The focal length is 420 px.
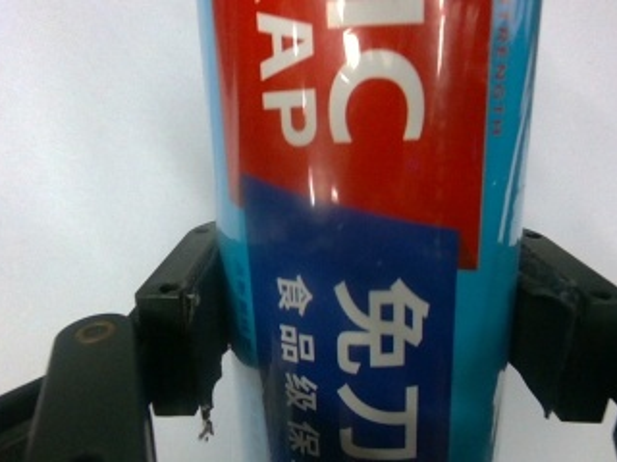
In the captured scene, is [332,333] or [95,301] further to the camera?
[95,301]

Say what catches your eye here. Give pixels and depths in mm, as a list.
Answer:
- tube (365, 222): 60 mm

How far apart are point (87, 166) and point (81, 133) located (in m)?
0.014

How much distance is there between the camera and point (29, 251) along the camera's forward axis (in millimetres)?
170

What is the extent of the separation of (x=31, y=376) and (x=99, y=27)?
0.485ft

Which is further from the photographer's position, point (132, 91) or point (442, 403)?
point (132, 91)

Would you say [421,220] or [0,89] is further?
[0,89]

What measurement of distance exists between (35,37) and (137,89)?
0.048 meters

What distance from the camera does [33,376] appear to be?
165 mm

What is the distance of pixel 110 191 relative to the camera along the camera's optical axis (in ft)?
0.578

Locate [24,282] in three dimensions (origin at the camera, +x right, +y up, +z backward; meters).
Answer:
(-0.113, -0.020, -0.168)

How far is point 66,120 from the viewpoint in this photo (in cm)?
17.8

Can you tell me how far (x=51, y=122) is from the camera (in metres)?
0.177

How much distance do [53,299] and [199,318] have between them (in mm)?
129

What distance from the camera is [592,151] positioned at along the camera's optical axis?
203 millimetres

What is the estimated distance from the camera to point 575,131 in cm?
20.4

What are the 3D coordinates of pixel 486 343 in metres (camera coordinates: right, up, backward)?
(0.030, -0.019, -0.069)

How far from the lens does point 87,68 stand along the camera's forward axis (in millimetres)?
181
